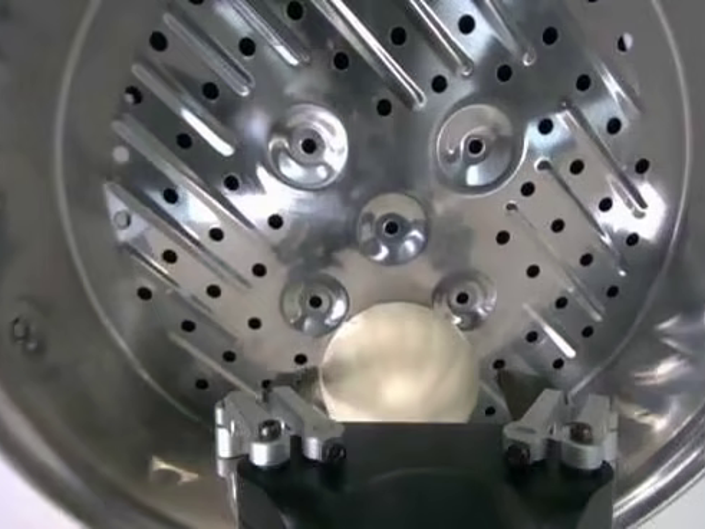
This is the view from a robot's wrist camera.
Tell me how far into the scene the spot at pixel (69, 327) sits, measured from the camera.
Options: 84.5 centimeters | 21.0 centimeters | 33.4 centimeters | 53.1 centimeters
21.0 centimeters
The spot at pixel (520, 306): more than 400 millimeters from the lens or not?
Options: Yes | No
No
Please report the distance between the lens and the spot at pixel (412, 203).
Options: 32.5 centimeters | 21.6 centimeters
21.6 centimeters
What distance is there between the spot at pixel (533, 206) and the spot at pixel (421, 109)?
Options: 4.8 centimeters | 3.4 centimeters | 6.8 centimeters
6.8 centimeters
